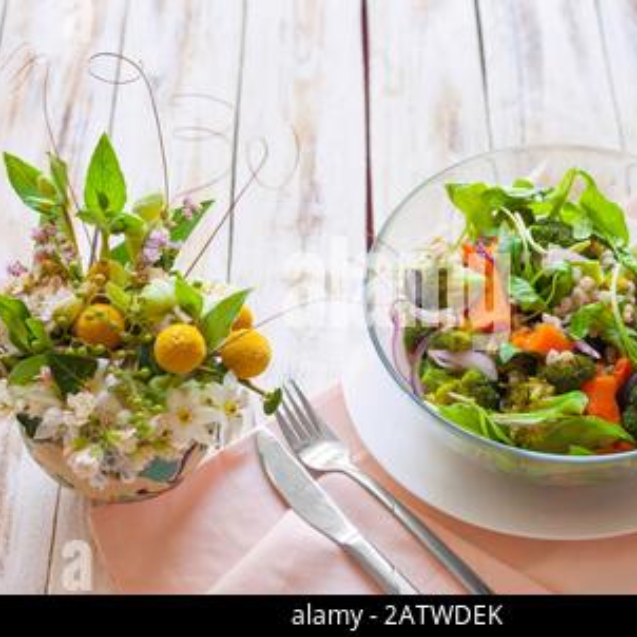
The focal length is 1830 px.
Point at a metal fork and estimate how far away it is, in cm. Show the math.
Location: (340, 460)
Opposite edges: (281, 406), (492, 593)
Span in the image = √((492 − 281)² + (593 − 406)²) = 282 px
Actual span ≈ 15.1 cm
Distance from the camera = focal length × actual span ÷ span in the image = 1830 × 15.1 ÷ 282 = 98.0 cm
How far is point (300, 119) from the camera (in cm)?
117.9
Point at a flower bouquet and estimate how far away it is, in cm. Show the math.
Location: (112, 338)
Opposite edges: (49, 157), (163, 490)
Span in the image = √((163 − 49)² + (490 − 157)²) = 352 px
Actual span ≈ 17.0 cm
Distance from the camera = focal length × actual span ÷ span in the image = 1830 × 17.0 ÷ 352 = 88.4 cm
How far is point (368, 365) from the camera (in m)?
1.022
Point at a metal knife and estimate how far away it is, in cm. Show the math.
Location: (325, 513)
Opposite edges: (256, 435), (403, 593)
Span in the image = √((403 − 256)² + (593 − 435)²) = 216 px
Actual span ≈ 11.3 cm
Distance from the camera = focal length × actual span ÷ span in the image = 1830 × 11.3 ÷ 216 = 95.7 cm
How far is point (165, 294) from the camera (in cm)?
88.2
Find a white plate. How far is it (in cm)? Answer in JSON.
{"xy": [538, 503], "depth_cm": 95.5}
